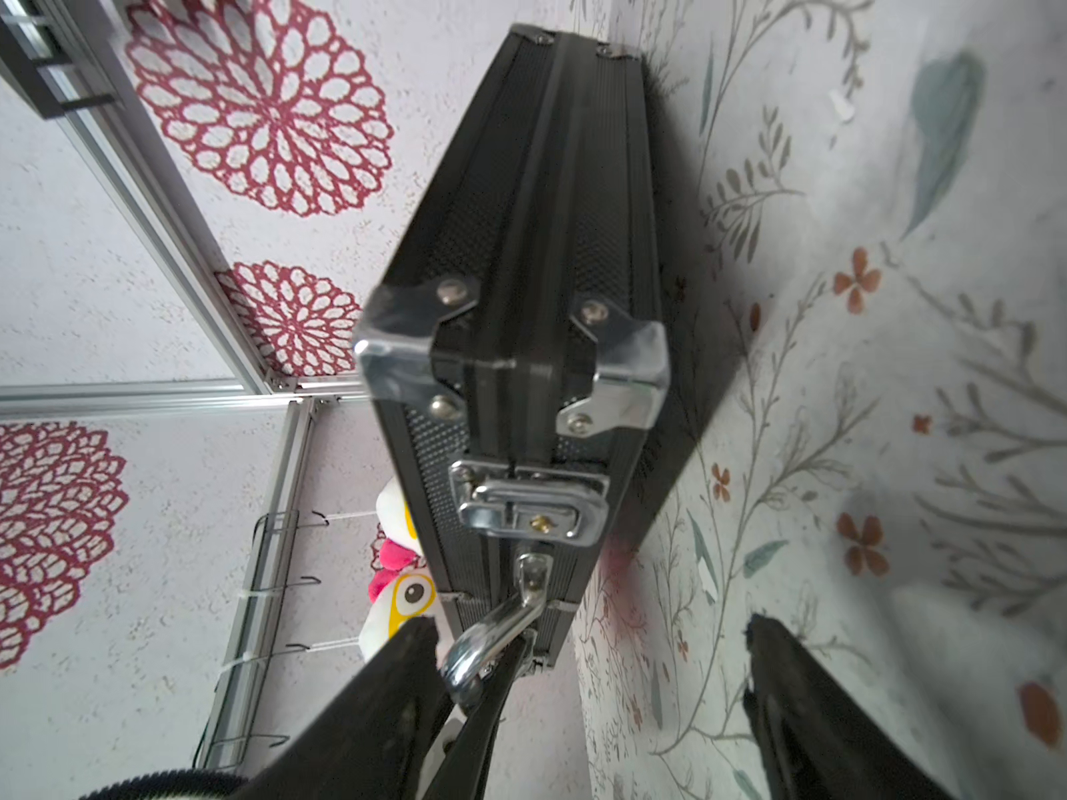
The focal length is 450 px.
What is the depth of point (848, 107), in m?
0.10
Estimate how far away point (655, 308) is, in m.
0.12
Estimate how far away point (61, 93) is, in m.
0.36
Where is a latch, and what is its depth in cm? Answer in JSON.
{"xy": [546, 504], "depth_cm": 12.3}
